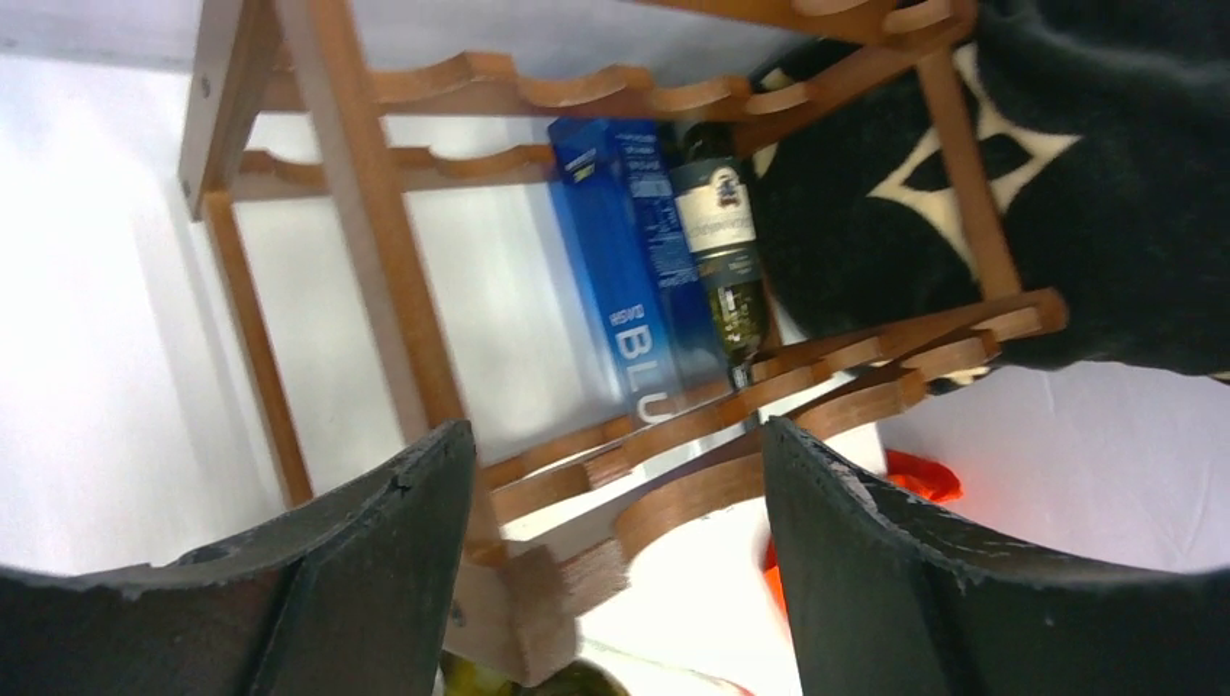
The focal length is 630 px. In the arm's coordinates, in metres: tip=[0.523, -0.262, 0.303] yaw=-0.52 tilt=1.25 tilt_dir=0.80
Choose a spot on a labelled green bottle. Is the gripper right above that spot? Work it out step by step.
Labelled green bottle: pixel (711, 192)
Going straight down, the gripper lands at: (326, 491)
Gap right in the image ≈ 0.241 m
Gap up in the image ≈ 0.242 m
Image right, in the arm's axes = (cos(yaw), sin(yaw)) = (cos(-0.52), sin(-0.52)) = (0.868, -0.497)
Image up, in the arm's axes = (-sin(yaw), cos(yaw)) = (0.497, 0.868)
Move = gap right * image right + gap up * image up = 0.241 * (0.868, -0.497) + 0.242 * (0.497, 0.868) = (0.329, 0.090) m
New position = tip + move = (0.523, -0.262) + (0.329, 0.090) = (0.852, -0.172) m
Distance to move = sqrt(0.329^2 + 0.090^2) = 0.341 m
Lined up (within 0.02 m)? 0.341 >= 0.02, so no
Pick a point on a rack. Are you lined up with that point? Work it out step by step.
Rack: pixel (258, 58)
Going straight down, the gripper lands at: (326, 491)
Gap right in the image ≈ -0.081 m
Gap up in the image ≈ 0.136 m
Image right, in the arm's axes = (cos(yaw), sin(yaw)) = (cos(-0.52), sin(-0.52)) = (0.868, -0.497)
Image up, in the arm's axes = (-sin(yaw), cos(yaw)) = (0.497, 0.868)
Move = gap right * image right + gap up * image up = -0.081 * (0.868, -0.497) + 0.136 * (0.497, 0.868) = (-0.003, 0.158) m
New position = tip + move = (0.523, -0.262) + (-0.003, 0.158) = (0.520, -0.104) m
Distance to move = sqrt((-0.003)^2 + 0.158^2) = 0.158 m
Lined up (within 0.02 m)? 0.158 >= 0.02, so no
